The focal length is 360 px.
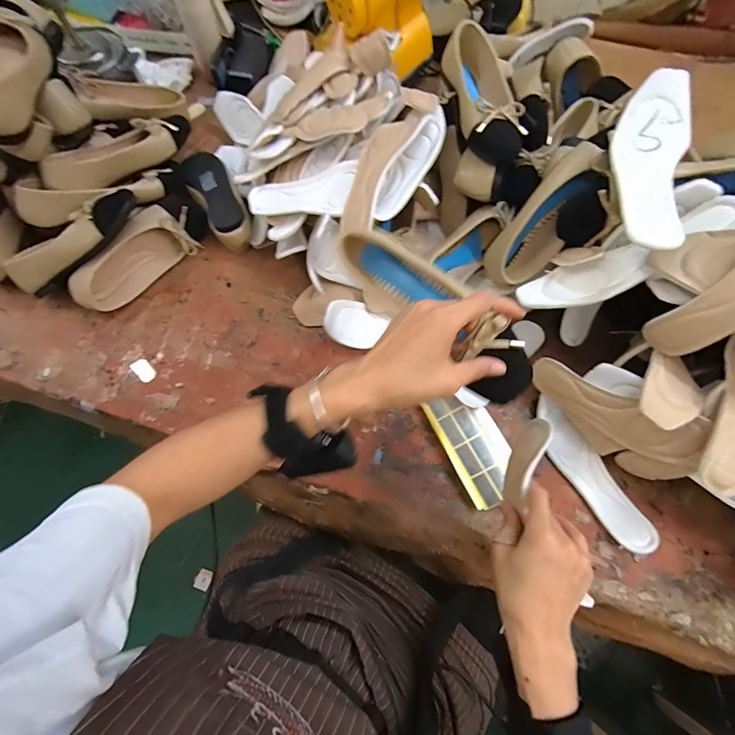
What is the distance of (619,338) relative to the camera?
1.773 ft

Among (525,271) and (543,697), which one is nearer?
(543,697)

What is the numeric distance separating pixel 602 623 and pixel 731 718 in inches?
25.43

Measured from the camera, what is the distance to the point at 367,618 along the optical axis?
1.329 ft

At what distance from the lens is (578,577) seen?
1.021ft

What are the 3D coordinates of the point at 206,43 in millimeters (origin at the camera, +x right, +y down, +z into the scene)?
(-303, -609, 677)

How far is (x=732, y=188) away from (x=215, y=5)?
0.838 m

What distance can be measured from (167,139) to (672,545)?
901mm

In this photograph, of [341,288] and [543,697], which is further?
[341,288]

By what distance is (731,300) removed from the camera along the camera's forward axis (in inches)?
13.77

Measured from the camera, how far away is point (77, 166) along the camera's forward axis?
0.497m

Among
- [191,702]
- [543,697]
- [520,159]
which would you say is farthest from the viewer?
[520,159]

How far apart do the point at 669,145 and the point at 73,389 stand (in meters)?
0.812

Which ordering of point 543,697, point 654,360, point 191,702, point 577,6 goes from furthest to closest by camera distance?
point 577,6 > point 654,360 > point 543,697 > point 191,702

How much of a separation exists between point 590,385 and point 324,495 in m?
0.361

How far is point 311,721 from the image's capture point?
280mm

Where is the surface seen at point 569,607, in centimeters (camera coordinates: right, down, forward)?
(17.3, 20.6, 30.9)

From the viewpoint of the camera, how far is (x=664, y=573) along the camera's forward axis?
0.436 meters

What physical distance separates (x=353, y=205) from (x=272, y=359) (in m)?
0.245

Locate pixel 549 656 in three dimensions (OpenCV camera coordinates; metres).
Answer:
(0.147, 0.233, 0.290)

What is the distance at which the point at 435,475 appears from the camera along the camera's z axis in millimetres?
477

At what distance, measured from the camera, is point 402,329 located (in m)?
0.284

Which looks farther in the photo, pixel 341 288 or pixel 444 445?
pixel 341 288
